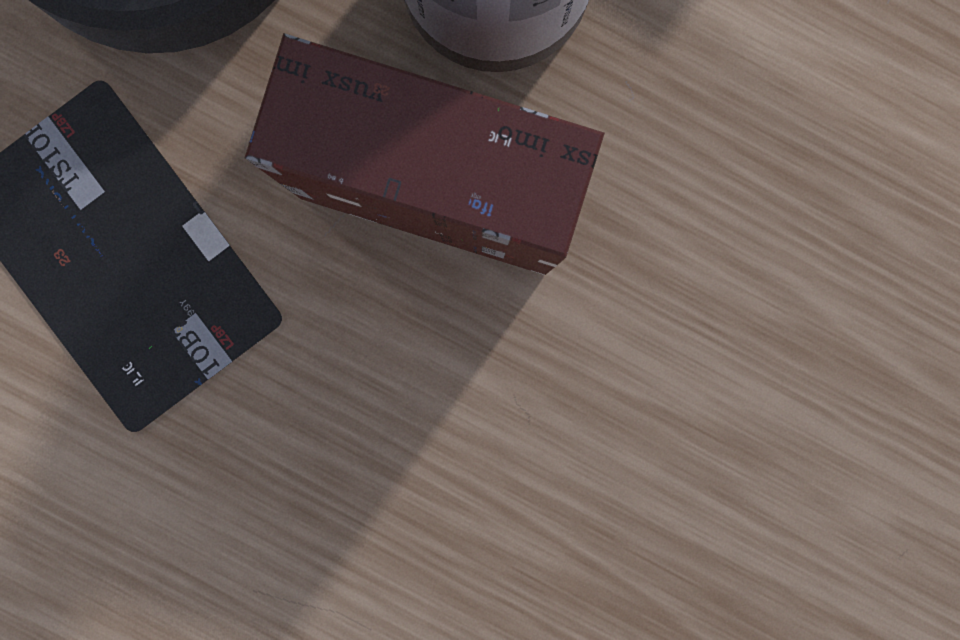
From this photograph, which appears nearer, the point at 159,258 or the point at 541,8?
the point at 541,8

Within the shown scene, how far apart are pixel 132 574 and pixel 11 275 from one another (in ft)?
0.296

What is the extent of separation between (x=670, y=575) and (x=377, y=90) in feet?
0.545

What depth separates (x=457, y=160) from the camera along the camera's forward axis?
27.0cm

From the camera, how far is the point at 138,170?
357 mm

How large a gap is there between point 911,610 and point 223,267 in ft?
0.706

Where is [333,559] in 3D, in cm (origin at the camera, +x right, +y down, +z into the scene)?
(-4.1, 6.7, 35.7)

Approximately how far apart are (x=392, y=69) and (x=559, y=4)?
0.167 ft

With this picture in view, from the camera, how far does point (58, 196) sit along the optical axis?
14.04 inches

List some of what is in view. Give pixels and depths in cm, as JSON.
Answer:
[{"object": "card", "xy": [123, 258], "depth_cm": 35.7}]

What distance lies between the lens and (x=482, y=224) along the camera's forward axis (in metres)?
0.270

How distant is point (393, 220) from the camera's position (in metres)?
0.324

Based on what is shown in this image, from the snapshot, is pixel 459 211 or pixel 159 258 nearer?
pixel 459 211

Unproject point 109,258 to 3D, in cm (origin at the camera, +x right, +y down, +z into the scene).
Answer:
(-10.4, -1.7, 35.7)

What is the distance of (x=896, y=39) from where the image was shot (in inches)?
14.09

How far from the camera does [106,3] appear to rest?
1.059ft

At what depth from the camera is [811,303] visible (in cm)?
35.7

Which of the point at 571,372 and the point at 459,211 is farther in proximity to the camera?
the point at 571,372
